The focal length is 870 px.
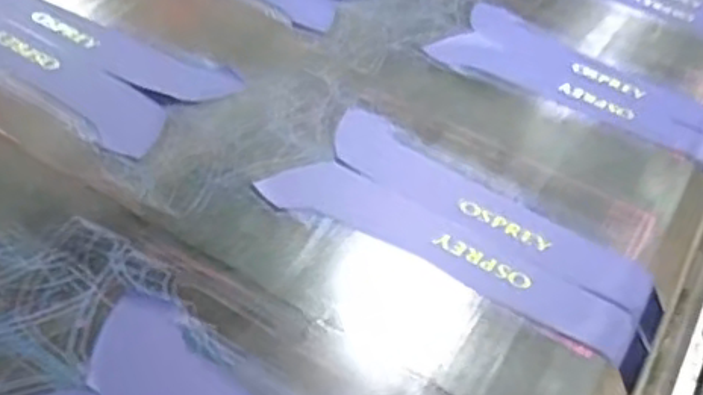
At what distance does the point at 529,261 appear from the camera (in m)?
1.117

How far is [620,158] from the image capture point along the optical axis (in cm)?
130.8

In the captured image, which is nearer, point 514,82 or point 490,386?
point 490,386

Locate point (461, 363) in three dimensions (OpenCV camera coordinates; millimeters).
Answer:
(118, 181, 969)

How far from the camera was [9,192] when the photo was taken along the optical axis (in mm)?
1009

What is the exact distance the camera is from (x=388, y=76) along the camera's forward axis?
1.369 metres

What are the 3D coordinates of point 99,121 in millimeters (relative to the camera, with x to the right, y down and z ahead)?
(-335, -101, 1137)

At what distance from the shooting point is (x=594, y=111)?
1.410 metres

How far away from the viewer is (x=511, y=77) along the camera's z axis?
143.3cm

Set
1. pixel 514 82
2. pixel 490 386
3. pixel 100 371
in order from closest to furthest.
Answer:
pixel 100 371
pixel 490 386
pixel 514 82

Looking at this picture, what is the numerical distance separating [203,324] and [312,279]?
0.147m

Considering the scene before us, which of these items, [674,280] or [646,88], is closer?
[674,280]

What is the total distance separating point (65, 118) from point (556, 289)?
0.662 m

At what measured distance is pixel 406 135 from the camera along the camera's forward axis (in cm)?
125.7

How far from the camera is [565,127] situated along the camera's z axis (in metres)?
1.353

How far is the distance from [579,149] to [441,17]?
37.0 cm

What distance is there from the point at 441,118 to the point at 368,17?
0.927 feet

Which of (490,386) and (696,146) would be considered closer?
(490,386)

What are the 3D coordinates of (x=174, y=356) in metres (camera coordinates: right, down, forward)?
(-0.180, 0.162, 0.884)

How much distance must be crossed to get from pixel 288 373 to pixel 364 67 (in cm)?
61.3

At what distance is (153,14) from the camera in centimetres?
141.8

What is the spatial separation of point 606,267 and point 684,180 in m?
0.244

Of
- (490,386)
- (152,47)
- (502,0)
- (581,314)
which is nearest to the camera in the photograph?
(490,386)
